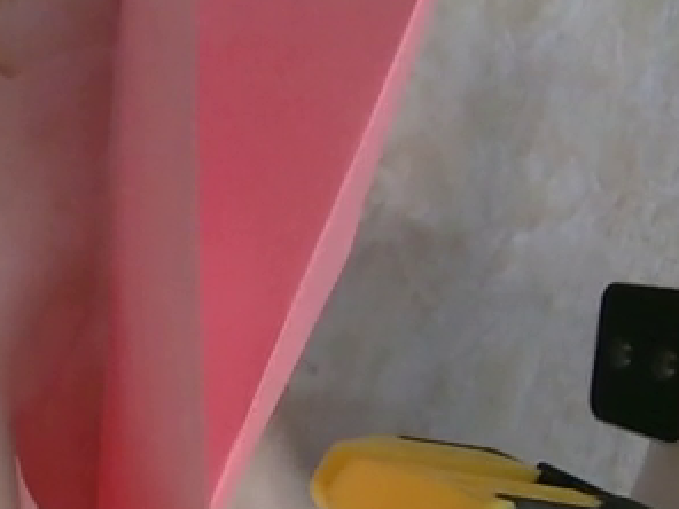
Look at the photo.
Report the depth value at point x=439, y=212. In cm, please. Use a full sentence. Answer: In camera coordinates, point x=439, y=212 has a depth of 33.2 cm.
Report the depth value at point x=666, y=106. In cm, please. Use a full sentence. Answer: In camera coordinates, point x=666, y=106 has a depth of 53.1 cm.
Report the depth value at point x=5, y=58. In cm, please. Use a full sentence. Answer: In camera coordinates, point x=5, y=58 has a depth of 16.9 cm.
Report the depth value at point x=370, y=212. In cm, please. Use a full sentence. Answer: In camera coordinates, point x=370, y=212 has a depth of 29.4 cm.
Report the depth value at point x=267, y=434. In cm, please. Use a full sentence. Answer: In camera coordinates, point x=267, y=434 has a depth of 26.9 cm.
